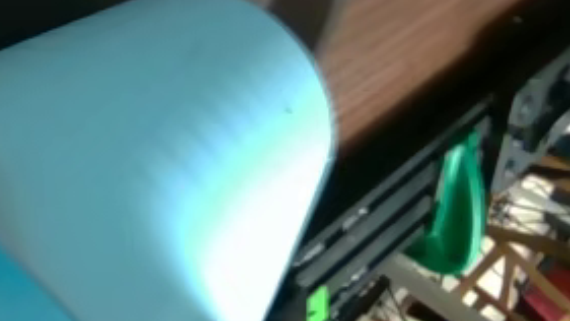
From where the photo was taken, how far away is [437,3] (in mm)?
264

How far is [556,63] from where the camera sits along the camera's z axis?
1.037 ft

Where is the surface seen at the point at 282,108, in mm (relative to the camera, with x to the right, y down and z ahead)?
(-1, -9, 117)

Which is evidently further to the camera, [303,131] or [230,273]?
[303,131]

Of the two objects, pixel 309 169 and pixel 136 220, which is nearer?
pixel 136 220

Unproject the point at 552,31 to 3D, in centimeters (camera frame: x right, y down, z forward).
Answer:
(12.4, -6.1, 33.1)

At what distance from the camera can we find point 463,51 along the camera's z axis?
0.302 m

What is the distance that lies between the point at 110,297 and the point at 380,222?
209 millimetres

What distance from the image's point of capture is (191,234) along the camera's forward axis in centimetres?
9.0

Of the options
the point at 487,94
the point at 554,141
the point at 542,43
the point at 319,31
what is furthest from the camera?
the point at 554,141

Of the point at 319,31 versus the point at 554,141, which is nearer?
the point at 319,31

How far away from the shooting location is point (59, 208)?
7.7cm

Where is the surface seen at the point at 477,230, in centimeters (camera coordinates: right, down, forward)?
(8.3, 3.1, 30.3)

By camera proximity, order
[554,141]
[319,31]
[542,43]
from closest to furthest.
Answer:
[319,31] → [542,43] → [554,141]

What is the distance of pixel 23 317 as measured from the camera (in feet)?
0.436

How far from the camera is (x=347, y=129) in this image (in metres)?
0.259

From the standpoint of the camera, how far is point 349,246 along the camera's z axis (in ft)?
0.871

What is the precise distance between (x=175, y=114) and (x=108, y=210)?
0.022 m

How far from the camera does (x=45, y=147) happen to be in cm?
8.2

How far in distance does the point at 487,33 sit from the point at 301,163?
219mm
